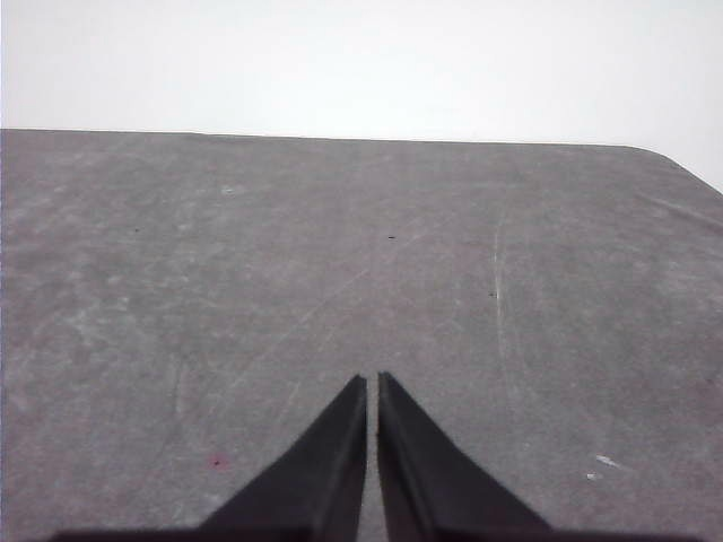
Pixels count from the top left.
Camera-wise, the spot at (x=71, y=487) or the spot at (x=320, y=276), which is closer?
spot at (x=71, y=487)
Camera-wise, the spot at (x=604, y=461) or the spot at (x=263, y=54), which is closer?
spot at (x=604, y=461)
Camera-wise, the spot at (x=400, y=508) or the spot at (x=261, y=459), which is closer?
spot at (x=400, y=508)
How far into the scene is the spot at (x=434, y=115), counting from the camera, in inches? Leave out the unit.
27.1
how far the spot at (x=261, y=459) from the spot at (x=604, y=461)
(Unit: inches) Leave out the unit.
6.8
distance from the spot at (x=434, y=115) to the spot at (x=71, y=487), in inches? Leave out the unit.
23.2
